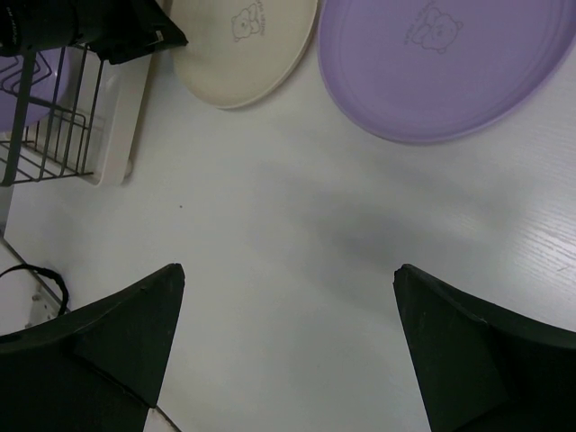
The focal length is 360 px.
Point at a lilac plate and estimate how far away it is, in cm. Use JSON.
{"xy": [418, 71], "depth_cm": 29.8}
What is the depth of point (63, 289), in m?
0.57
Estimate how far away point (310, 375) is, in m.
0.36
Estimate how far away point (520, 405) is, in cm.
6.8
